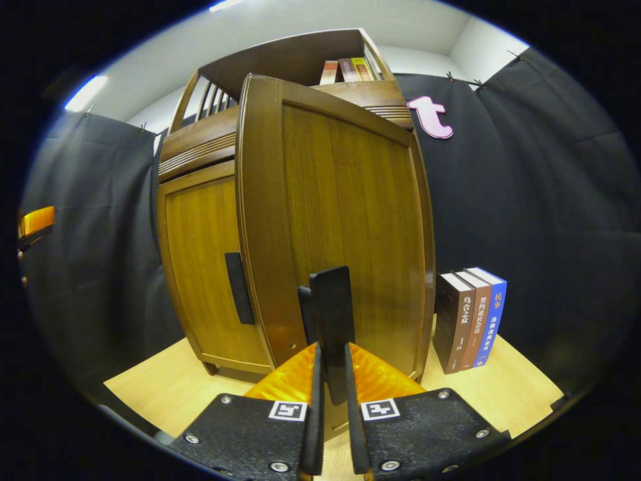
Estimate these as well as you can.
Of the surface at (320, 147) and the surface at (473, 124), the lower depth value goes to the surface at (320, 147).
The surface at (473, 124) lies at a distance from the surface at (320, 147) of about 108.8 cm.
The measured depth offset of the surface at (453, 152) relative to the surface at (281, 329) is 60.4 cm.
